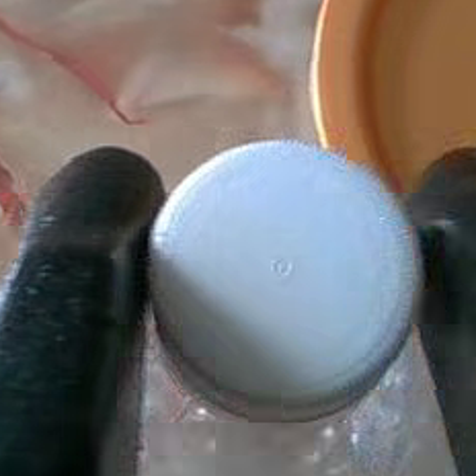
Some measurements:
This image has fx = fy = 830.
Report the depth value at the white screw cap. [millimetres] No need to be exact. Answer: 85 mm
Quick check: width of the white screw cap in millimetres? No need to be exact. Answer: 27 mm
